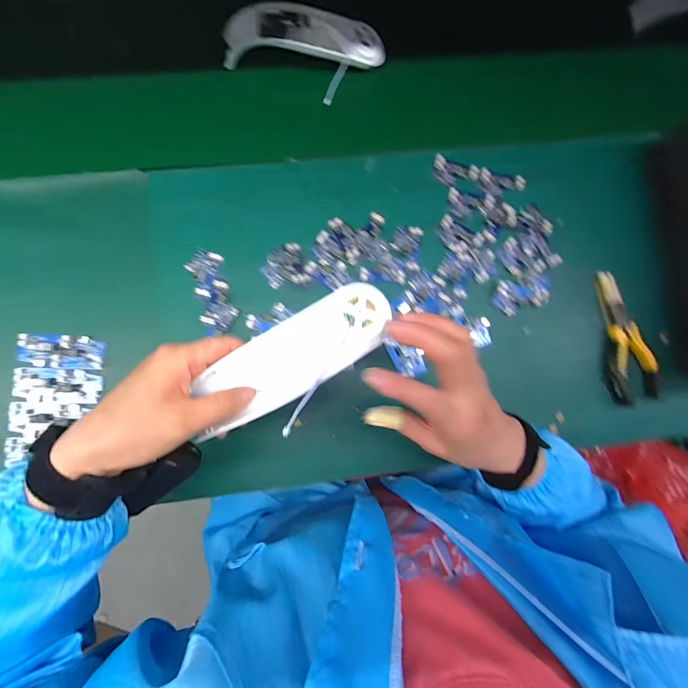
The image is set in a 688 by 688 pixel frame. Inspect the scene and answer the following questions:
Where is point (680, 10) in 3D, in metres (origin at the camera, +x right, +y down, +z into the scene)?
(0.452, -0.448, 0.468)

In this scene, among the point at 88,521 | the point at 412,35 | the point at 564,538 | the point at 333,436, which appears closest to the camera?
the point at 88,521

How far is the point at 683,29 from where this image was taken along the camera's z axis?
0.461 metres

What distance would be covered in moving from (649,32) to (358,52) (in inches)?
16.63

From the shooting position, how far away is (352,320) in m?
0.271

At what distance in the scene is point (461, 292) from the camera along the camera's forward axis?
0.428 m

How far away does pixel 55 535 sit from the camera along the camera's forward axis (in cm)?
21.6

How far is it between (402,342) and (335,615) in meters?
0.177

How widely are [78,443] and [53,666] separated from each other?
0.544ft

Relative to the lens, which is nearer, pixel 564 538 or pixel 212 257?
pixel 564 538

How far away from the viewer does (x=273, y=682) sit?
0.612 ft

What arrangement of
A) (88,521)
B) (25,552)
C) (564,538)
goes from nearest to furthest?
(25,552) → (88,521) → (564,538)

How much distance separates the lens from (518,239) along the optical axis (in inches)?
17.43

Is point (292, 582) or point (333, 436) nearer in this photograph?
point (292, 582)

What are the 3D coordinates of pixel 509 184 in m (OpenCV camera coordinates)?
(0.211, -0.202, 0.442)

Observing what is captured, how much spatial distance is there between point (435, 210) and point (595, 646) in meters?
0.415

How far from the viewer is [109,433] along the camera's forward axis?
0.212m

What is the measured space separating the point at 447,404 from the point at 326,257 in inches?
9.81

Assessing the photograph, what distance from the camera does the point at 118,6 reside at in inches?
37.54

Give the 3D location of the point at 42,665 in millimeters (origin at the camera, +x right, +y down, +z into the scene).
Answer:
(-203, 216, 234)

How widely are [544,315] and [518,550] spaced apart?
281mm

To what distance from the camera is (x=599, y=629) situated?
0.624ft
